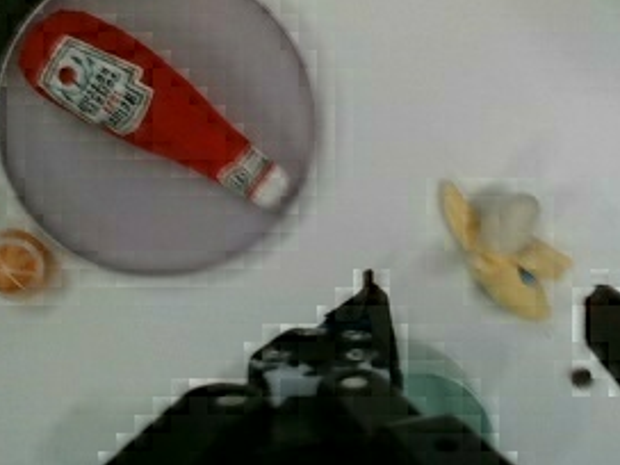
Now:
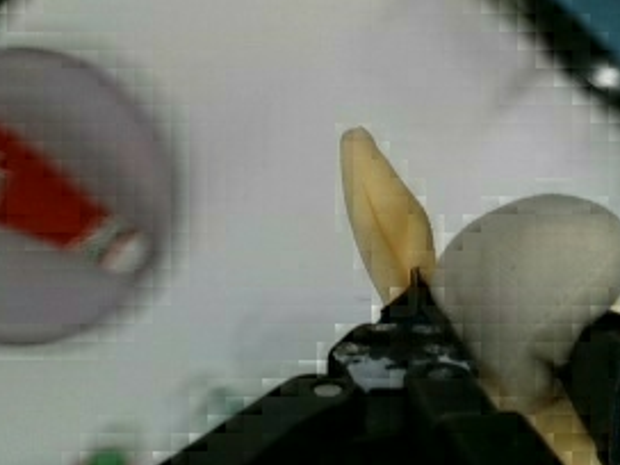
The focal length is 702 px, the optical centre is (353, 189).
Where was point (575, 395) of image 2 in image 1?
on the gripper
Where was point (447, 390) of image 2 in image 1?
on the gripper
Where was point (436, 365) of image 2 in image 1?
on the gripper
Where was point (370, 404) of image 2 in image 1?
on the gripper
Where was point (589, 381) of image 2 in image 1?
on the gripper
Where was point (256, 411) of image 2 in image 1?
on the gripper
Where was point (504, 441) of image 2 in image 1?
on the gripper
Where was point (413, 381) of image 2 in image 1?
on the gripper
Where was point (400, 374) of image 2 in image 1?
on the gripper
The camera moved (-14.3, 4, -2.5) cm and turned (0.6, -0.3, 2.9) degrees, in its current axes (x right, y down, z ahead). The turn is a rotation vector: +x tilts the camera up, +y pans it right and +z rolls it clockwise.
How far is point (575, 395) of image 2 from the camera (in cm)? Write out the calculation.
Same point in image 1: it moves with the camera, so can't triangulate
Estimated depth ≈ 15.2 cm
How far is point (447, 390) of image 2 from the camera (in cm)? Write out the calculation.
Same point in image 1: it moves with the camera, so can't triangulate
Estimated depth ≈ 10.7 cm
